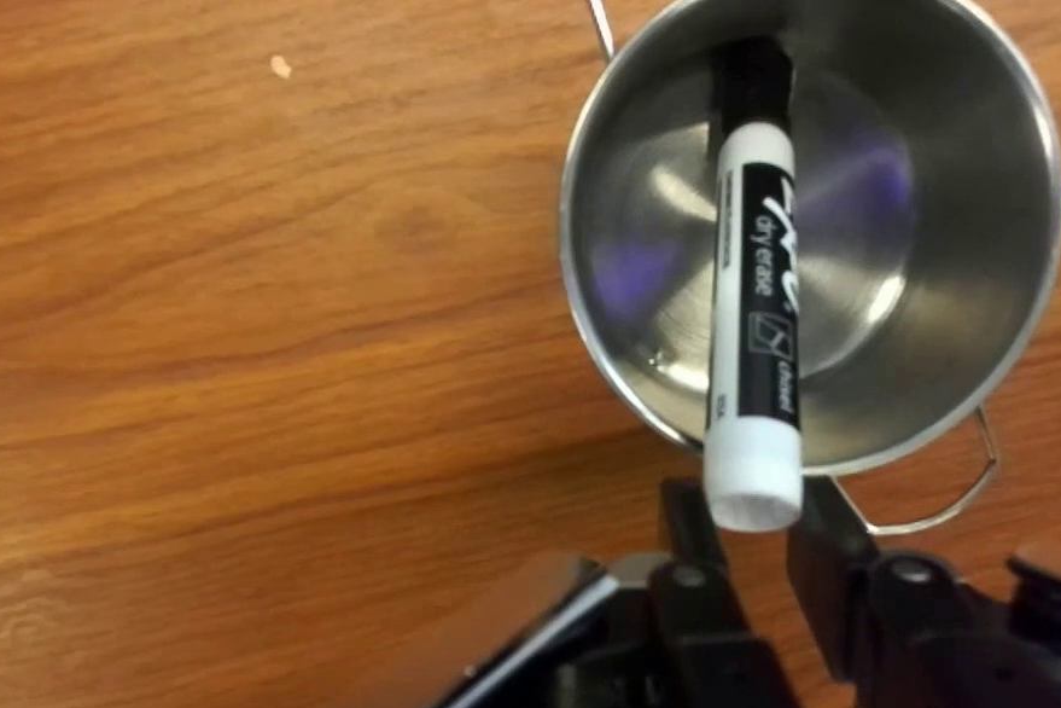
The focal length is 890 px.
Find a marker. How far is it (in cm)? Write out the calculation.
Position in the image: (757, 301)
Edge pixels: (712, 285), (797, 285)
Size in the image = 797 − 712 = 85 px
Actual size ≈ 1.6 cm
Distance from the camera = focal length × actual size / size in the image = 890 × 1.6 / 85 = 16.8 cm
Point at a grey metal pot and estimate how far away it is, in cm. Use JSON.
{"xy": [998, 157], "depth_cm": 17.5}
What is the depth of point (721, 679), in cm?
9.6
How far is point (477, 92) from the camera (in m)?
0.226
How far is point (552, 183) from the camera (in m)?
0.232
